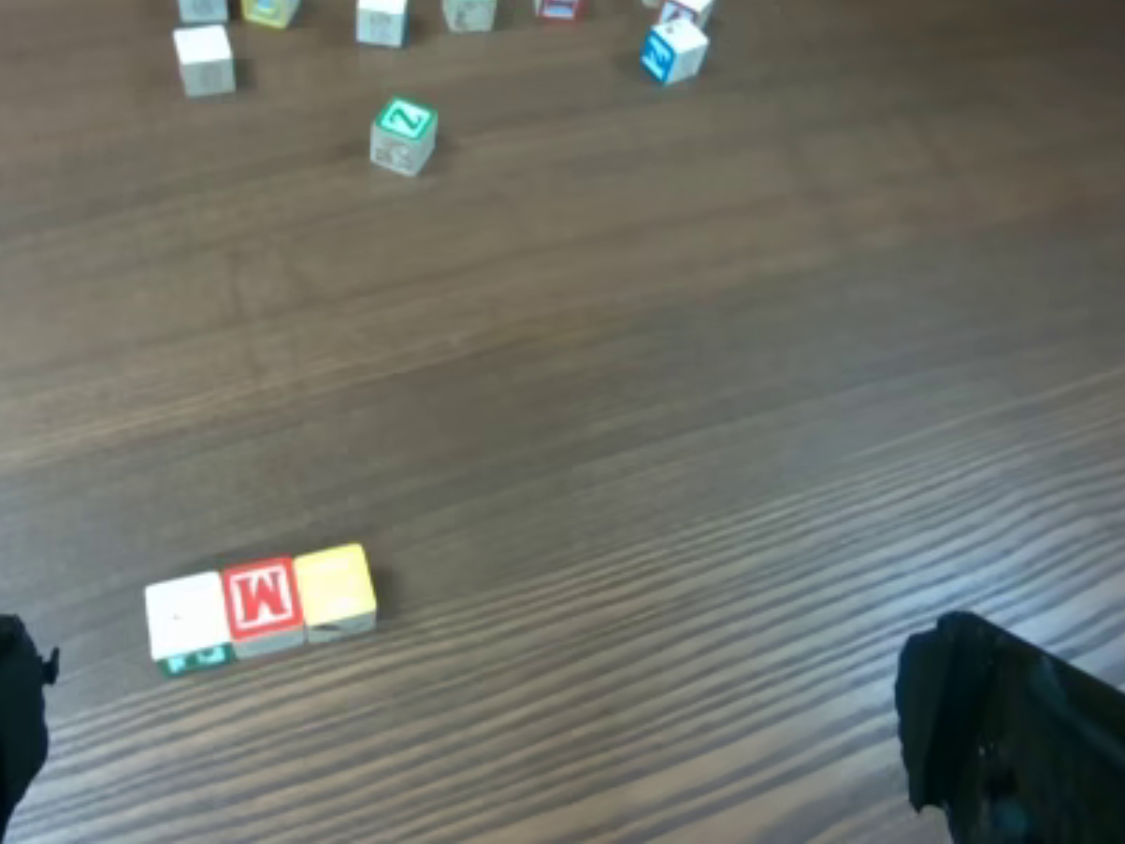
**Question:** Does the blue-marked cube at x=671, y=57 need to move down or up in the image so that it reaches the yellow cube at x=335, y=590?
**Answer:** down

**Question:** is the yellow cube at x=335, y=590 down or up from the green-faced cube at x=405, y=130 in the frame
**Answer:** down

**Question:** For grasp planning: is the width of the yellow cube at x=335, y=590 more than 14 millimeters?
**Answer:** Yes.

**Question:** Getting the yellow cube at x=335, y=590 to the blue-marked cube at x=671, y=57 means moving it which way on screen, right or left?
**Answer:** right

